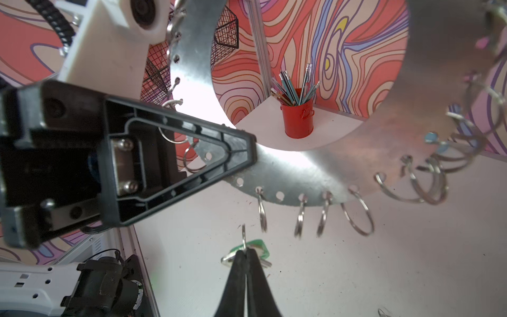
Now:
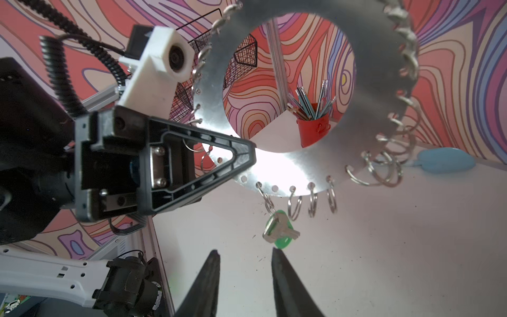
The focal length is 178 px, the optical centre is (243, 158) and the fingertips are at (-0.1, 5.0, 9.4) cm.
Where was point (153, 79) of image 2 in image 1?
[109, 37]
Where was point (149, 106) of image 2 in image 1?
[108, 78]
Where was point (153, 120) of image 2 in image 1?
[112, 101]
